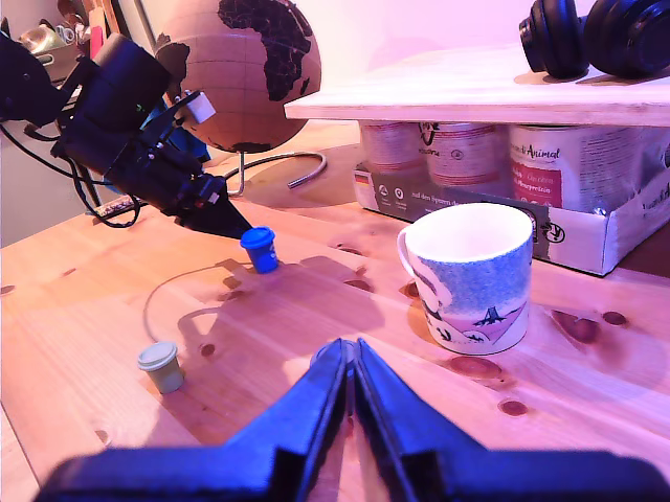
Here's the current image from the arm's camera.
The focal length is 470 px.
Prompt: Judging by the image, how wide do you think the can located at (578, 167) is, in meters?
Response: I'd estimate 0.073 meters.

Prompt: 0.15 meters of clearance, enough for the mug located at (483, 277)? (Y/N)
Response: Y.

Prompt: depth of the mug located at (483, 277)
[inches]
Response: It's 12.7 inches away.

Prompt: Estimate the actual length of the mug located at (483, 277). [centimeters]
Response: That's around 11.6 centimeters.

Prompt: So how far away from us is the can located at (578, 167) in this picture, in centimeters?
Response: Around 41.2 centimeters.

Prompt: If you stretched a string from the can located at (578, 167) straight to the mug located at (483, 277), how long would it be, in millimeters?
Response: They're about 167 millimeters apart.

